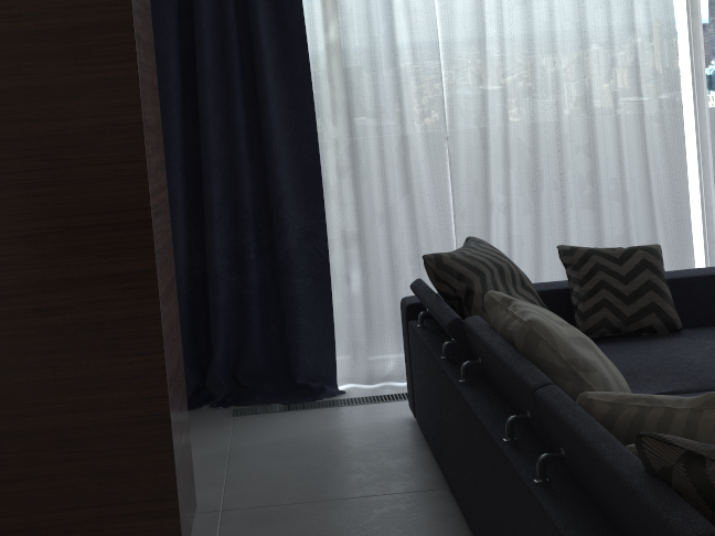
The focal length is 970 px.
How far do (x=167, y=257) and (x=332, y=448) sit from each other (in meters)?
1.18

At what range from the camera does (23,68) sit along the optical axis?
2.66 metres

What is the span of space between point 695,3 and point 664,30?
0.23 meters

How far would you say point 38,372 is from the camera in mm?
2783

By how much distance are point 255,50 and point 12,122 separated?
5.82 ft

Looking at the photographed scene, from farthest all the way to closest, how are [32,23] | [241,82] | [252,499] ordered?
[241,82], [252,499], [32,23]

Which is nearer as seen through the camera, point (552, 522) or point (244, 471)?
point (552, 522)

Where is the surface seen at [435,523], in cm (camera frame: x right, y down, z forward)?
(23, 77, 308)

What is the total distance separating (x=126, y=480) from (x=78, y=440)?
18 centimetres

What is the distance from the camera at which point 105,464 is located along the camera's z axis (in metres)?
2.84

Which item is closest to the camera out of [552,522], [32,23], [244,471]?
[552,522]

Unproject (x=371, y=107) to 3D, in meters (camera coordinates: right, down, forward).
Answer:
(0.06, -0.74, 4.46)

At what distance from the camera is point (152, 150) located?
288cm

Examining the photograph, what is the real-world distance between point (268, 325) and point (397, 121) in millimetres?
1112

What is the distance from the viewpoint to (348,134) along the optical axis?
442 cm

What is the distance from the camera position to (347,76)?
4.38 metres

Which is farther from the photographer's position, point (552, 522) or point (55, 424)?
point (55, 424)

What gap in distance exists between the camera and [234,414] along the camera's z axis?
4358mm

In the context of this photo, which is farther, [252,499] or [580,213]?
[580,213]

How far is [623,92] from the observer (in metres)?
4.57

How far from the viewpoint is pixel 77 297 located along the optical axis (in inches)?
109

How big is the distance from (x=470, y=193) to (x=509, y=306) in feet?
5.88

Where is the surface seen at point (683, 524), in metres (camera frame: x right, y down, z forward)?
(0.48, 0.37, 1.51)
